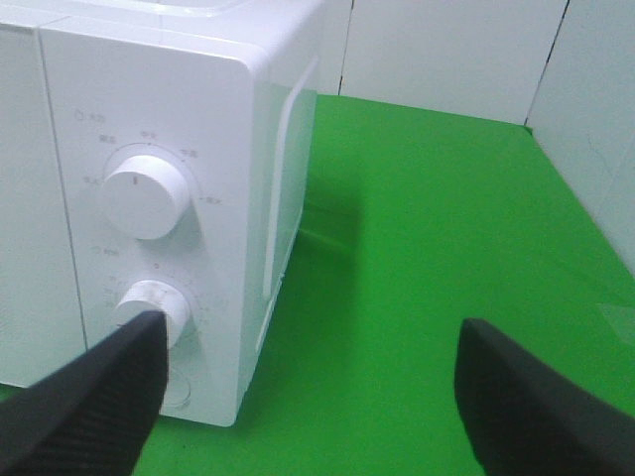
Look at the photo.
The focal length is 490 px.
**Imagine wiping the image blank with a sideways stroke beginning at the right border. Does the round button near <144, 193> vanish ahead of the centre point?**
no

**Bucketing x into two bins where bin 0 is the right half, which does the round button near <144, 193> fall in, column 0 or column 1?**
column 1

